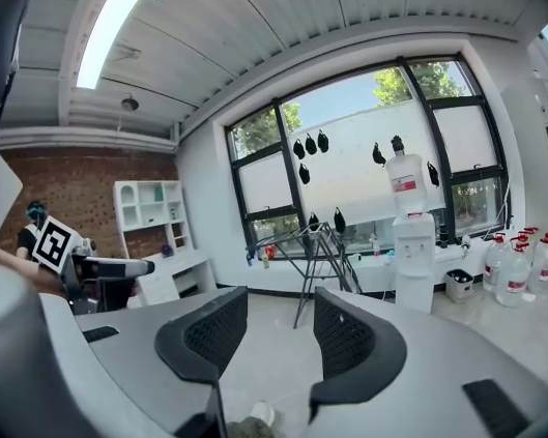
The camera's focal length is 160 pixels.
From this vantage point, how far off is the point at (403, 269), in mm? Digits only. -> 949
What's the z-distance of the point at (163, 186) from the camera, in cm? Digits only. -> 211.2
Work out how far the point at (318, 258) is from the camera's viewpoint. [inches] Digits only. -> 74.4
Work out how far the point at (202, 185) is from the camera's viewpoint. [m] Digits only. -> 2.325
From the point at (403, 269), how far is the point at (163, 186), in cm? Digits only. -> 305.1
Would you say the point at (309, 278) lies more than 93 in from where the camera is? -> no
